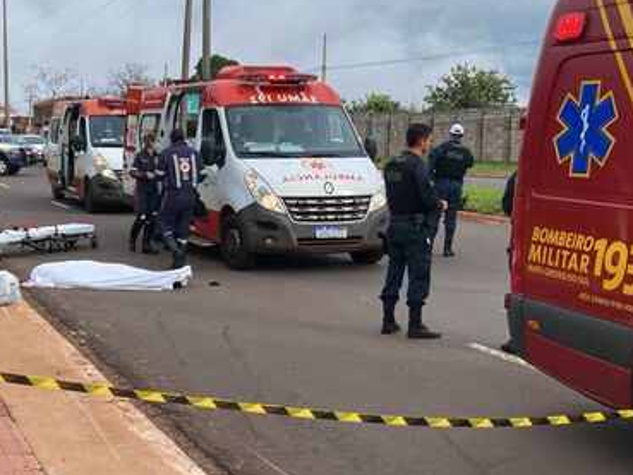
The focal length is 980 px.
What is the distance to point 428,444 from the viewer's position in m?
5.50

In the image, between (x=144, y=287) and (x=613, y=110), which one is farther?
(x=144, y=287)

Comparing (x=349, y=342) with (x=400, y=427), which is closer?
(x=400, y=427)

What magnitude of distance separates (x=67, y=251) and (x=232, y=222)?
9.40ft

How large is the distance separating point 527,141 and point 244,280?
232 inches

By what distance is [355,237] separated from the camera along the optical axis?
11.4 meters

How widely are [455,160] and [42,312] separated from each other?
18.9 feet

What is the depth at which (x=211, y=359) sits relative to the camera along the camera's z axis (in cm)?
722

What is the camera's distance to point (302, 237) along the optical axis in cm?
1113

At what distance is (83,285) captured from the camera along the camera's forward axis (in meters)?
10.2

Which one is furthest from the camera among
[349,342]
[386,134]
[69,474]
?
[386,134]

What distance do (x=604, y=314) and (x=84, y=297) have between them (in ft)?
19.8

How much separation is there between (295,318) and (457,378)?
228 cm

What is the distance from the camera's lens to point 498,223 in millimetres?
18875

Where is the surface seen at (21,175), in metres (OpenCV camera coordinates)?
(-10.66, -2.24, 34.65)

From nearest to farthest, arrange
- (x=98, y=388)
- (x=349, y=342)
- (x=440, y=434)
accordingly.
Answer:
(x=98, y=388), (x=440, y=434), (x=349, y=342)

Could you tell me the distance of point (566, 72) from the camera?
5256 mm

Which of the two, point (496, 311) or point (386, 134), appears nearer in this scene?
point (496, 311)

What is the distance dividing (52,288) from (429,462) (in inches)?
235

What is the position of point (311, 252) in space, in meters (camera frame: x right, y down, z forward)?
(-0.07, 0.18, 11.32)

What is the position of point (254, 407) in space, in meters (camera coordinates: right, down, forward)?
(-0.25, 0.68, 3.92)

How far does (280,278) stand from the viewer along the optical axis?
11.2 metres

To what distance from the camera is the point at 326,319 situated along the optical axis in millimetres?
8869
